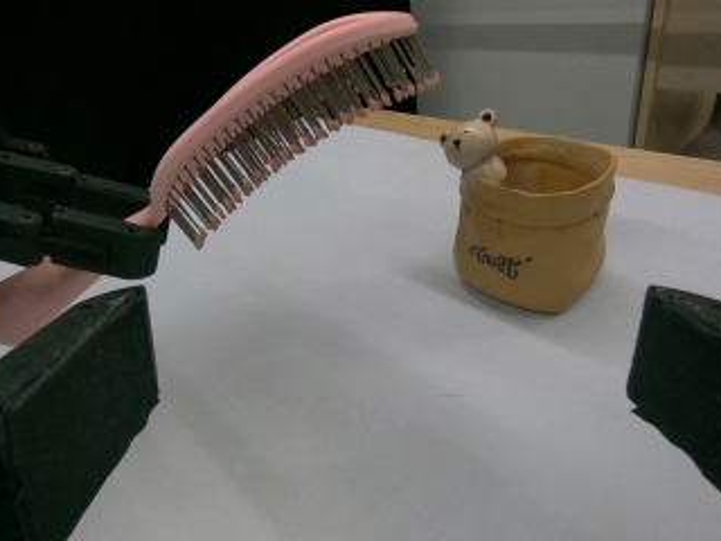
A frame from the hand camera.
Say the depth of the surface at (x=120, y=393). Roughly 78 mm.
Not the pixel distance, the real one: how far is the surface at (x=296, y=497) from the surface at (x=681, y=318)? Approximately 180 mm.
I want to know how far the surface at (x=686, y=143) is from the camera. The camera is 1595 mm from the surface at (x=686, y=143).
Which one's nearer, the surface at (x=636, y=492) or the surface at (x=677, y=52)? The surface at (x=636, y=492) is nearer.
What's the camera's distance to the surface at (x=681, y=318)? I'd say 82 mm.
